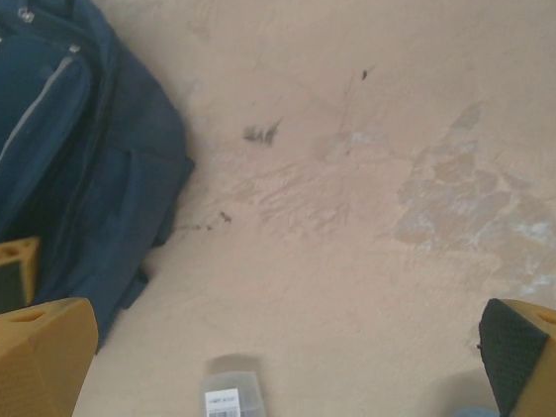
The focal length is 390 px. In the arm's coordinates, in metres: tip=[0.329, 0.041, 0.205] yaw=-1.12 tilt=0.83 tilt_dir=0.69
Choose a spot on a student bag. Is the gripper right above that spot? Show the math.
Student bag: at (61, 150)
Where the gripper would land: (359, 315)
Offset right in the image ~ -0.214 m
Offset up in the image ~ 0.118 m
Image right, in the arm's axes = (cos(yaw), sin(yaw)) = (cos(-1.12), sin(-1.12)) = (0.436, -0.900)
Image up, in the arm's axes = (-sin(yaw), cos(yaw)) = (0.900, 0.436)
Move = offset right * image right + offset up * image up = -0.214 * (0.436, -0.900) + 0.118 * (0.900, 0.436) = (0.013, 0.244) m
Target = tip + move = (0.329, 0.041) + (0.013, 0.244) = (0.342, 0.285) m
Distance to move = sqrt(0.013**2 + 0.244**2) = 0.244 m
Lined up (within 0.02 m)? 0.244 >= 0.02, so no
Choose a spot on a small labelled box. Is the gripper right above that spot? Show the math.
Small labelled box: at (233, 400)
Where the gripper would land: (359, 315)
Offset right in the image ~ -0.083 m
Offset up in the image ~ -0.054 m
Image right, in the arm's axes = (cos(yaw), sin(yaw)) = (cos(-1.12), sin(-1.12)) = (0.436, -0.900)
Image up, in the arm's axes = (-sin(yaw), cos(yaw)) = (0.900, 0.436)
Move = offset right * image right + offset up * image up = -0.083 * (0.436, -0.900) + (-0.054) * (0.900, 0.436) = (-0.085, 0.051) m
Target = tip + move = (0.329, 0.041) + (-0.085, 0.051) = (0.244, 0.092) m
Distance to move = sqrt((-0.085)**2 + 0.051**2) = 0.099 m
Lined up (within 0.02 m)? 0.099 >= 0.02, so no
